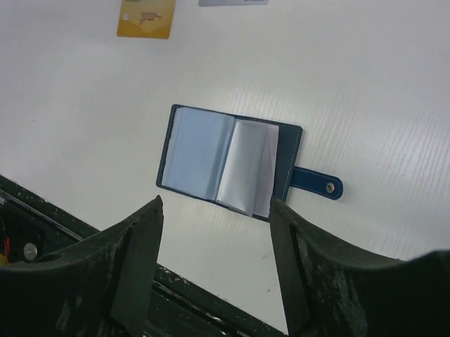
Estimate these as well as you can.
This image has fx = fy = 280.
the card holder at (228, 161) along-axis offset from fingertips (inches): 4.8
